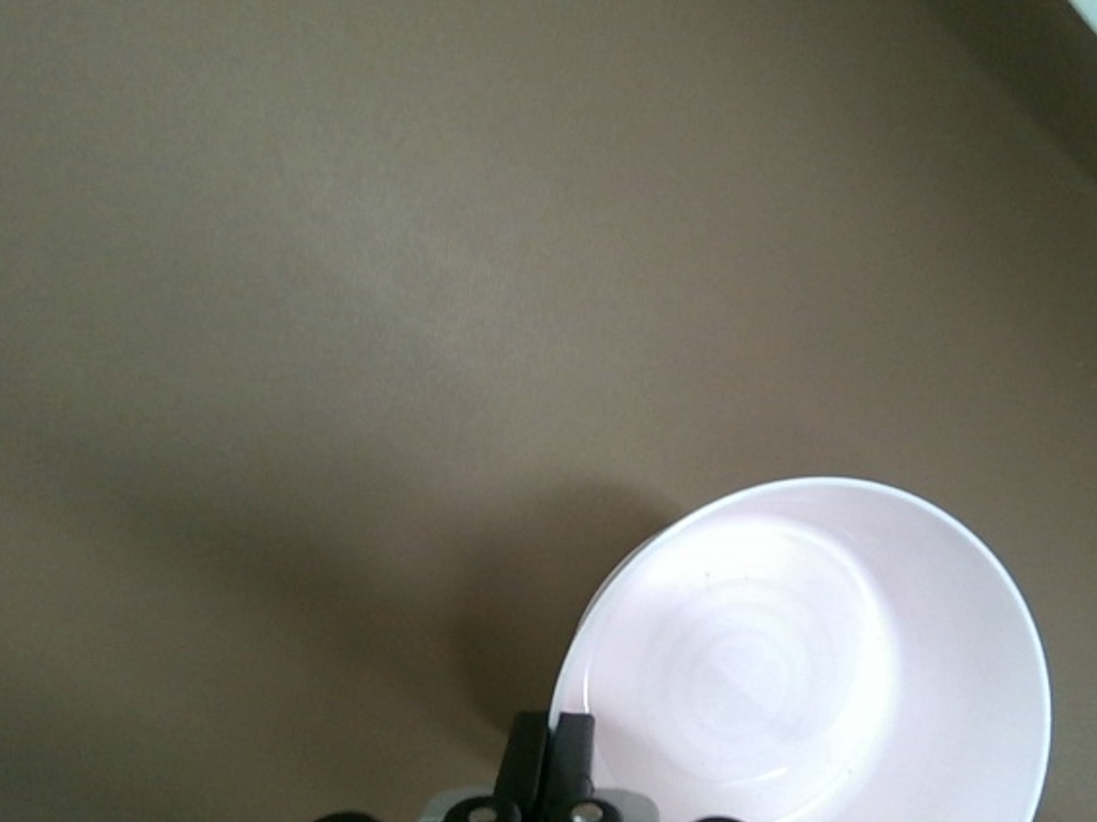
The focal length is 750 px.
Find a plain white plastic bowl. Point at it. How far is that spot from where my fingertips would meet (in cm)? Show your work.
Where the fingertips would meet: pixel (552, 757), depth: about 16.4 cm
Plain white plastic bowl: pixel (811, 663), depth: about 20.4 cm
Forward = object depth - fingertip depth = 20.4 - 16.4 = 4.0 cm
Right of the fingertips: about 6.8 cm
Down from the fingertips: about -1.0 cm
Straight-line distance = sqrt(forward^2 + right^2 + down^2) = sqrt(4.0^2 + 6.8^2 + (-1.0)^2) = 8.0 cm
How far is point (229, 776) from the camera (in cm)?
28.4
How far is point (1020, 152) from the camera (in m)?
0.339
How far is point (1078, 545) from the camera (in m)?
0.367
